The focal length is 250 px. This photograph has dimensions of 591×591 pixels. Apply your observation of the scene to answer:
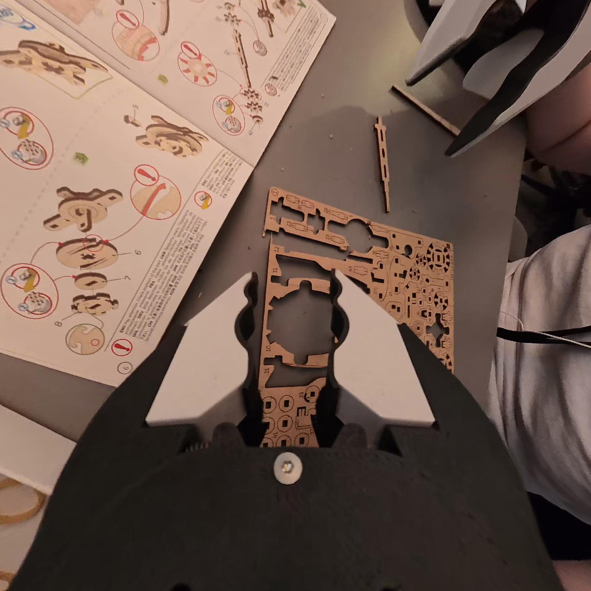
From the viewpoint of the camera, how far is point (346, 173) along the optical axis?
19.4 centimetres

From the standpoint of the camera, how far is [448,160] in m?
0.25

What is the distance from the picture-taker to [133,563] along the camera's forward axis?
0.04m

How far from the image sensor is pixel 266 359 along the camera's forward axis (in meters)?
0.16

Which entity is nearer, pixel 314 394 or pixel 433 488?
pixel 433 488

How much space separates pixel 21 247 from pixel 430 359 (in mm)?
168

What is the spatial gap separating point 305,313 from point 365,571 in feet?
0.44

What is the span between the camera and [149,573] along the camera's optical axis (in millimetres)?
38

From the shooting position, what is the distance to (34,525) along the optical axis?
107 millimetres

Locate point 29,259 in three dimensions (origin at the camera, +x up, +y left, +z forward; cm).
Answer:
(1.6, 11.6, 10.8)

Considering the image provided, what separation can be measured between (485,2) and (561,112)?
289mm

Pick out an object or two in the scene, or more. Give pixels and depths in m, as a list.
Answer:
- plain flat stick [425, 108]: 0.232 m
- laser-cut plywood parts sheet [358, 271]: 0.185 m
- open instruction booklet [127, 159]: 0.118 m
- thin slotted wooden strip [383, 162]: 0.206 m

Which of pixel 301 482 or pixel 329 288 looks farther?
pixel 329 288

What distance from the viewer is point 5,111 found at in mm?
102

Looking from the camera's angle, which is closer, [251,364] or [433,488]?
[433,488]

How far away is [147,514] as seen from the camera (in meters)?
0.04

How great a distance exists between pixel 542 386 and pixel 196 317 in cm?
35.4

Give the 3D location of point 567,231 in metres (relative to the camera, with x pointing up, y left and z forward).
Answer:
(0.419, -1.766, 1.612)
